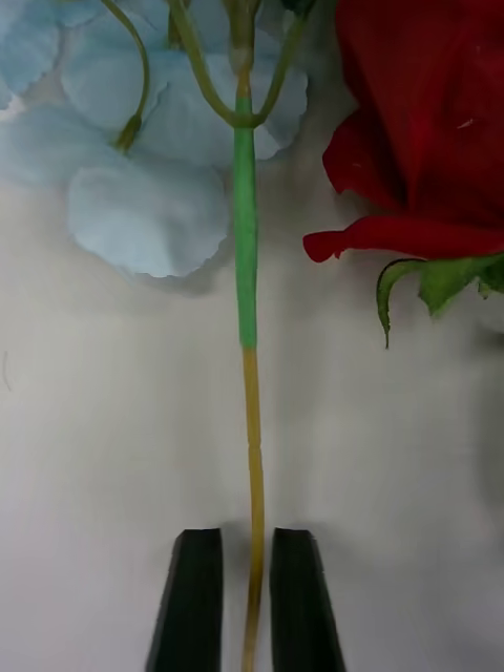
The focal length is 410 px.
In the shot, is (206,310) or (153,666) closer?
(153,666)

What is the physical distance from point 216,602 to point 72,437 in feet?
0.195

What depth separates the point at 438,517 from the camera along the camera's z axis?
10.7 cm

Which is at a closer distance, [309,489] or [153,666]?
[153,666]

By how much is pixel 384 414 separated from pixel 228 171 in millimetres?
77

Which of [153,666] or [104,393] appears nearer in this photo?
[153,666]

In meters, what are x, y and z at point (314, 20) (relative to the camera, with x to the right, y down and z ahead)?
(0.017, -0.085, 0.109)

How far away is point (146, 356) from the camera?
113 millimetres

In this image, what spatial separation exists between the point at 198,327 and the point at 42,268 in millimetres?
47

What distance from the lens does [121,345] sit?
0.371 ft

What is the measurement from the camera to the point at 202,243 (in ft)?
0.343

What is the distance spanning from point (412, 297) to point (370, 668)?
0.326 ft

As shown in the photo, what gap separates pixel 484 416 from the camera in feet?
0.348

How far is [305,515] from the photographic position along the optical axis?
0.110 m

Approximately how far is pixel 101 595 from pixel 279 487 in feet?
0.193

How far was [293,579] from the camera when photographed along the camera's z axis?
0.088 metres

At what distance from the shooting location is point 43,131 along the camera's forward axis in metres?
0.113

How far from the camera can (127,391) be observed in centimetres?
11.3

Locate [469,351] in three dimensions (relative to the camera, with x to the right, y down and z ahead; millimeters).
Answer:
(57, 4, 106)

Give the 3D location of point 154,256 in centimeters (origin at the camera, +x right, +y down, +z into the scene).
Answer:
(-2.3, -1.9, 10.1)

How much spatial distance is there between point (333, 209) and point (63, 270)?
76mm
